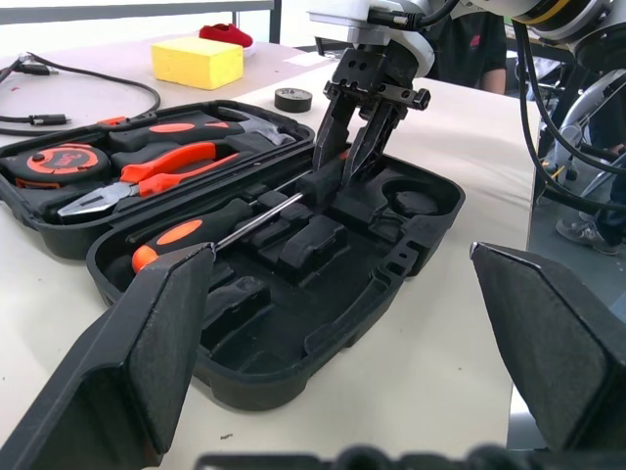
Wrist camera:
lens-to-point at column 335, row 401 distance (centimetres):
17.3
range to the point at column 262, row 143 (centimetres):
35.0
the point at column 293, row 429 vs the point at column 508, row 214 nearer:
point at column 293, row 429
